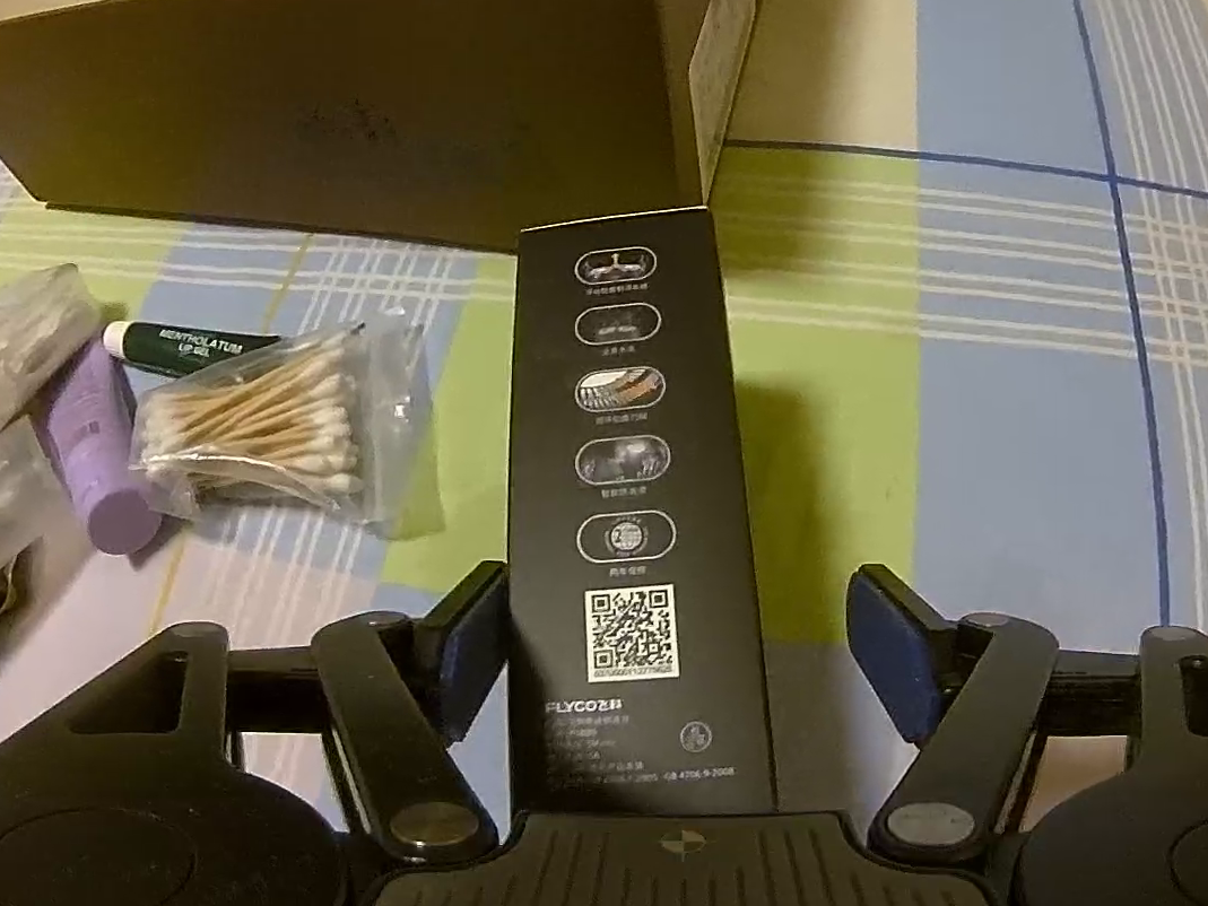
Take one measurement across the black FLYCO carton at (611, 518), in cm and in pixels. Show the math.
True span ≈ 3.5 cm
Endpoints: (509, 526), (745, 508)
Apparent span = √((745 − 509)² + (526 − 508)²) = 237 px
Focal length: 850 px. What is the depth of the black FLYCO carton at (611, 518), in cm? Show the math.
Depth = focal length × true span / apparent span = 850 × 3.5 / 237 = 12.6 cm
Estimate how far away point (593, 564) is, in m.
0.12
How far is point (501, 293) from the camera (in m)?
0.28
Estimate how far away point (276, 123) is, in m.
0.24
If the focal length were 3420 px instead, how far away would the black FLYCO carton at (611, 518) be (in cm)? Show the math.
Depth = focal length × true span / apparent span = 3420 × 3.5 / 237 = 50.5 cm
